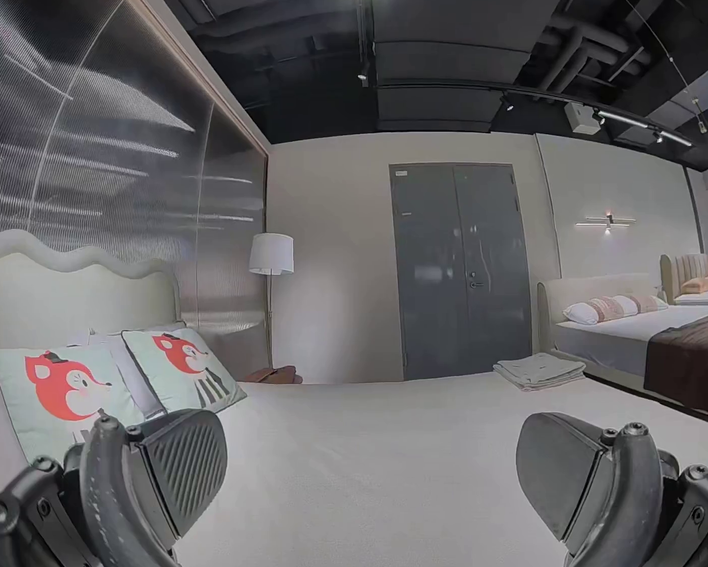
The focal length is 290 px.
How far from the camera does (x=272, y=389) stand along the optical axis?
123.5 cm

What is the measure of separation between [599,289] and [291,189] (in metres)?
3.62

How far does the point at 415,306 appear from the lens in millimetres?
2817

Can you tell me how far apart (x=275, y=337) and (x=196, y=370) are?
199.9 cm

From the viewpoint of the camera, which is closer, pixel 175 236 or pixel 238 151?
pixel 175 236

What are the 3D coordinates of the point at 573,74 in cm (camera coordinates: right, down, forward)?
(261.4, -257.3, 214.6)

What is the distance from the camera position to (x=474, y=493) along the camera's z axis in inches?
16.58

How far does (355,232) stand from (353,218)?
155 mm

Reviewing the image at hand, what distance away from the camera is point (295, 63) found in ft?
9.05

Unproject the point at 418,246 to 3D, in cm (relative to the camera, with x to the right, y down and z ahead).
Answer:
(65.9, -38.2, 285.1)

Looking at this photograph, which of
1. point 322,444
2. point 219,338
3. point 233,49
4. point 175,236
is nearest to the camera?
point 322,444

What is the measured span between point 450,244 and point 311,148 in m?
1.90

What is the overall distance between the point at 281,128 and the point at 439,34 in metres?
2.18

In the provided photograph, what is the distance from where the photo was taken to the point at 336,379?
9.296 ft

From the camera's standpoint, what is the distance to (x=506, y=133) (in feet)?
9.31

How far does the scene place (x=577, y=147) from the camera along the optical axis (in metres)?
2.70

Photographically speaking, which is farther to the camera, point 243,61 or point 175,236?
point 243,61

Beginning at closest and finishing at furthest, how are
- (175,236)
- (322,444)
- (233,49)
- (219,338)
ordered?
(322,444) → (175,236) → (219,338) → (233,49)

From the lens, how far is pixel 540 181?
2749 mm

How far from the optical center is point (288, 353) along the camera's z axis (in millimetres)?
2891

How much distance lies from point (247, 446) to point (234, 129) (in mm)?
2603

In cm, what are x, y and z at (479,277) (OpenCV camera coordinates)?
(129.2, -6.1, 277.1)
